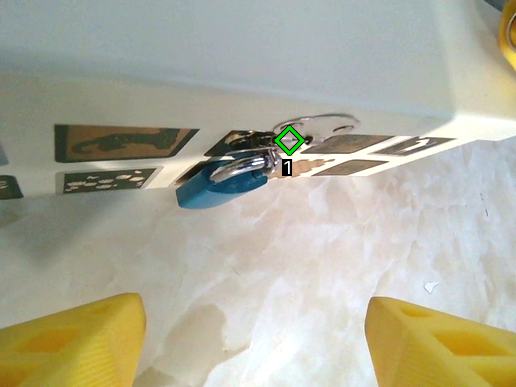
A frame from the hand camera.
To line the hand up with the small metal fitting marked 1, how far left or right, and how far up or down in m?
right: 0.009 m; up: 0.047 m
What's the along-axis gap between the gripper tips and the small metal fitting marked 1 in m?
roughly 0.015 m
